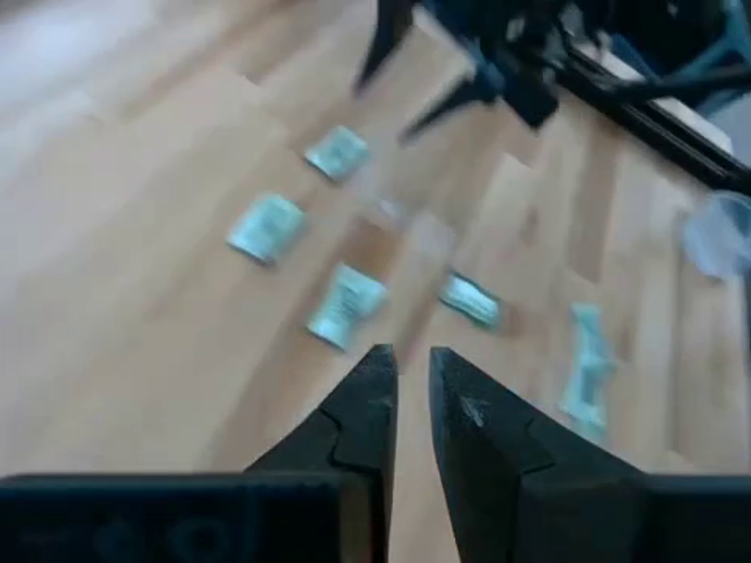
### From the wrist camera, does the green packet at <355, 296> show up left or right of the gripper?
left

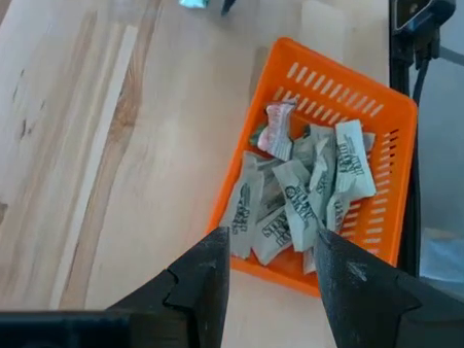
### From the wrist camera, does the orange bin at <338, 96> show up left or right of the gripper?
right

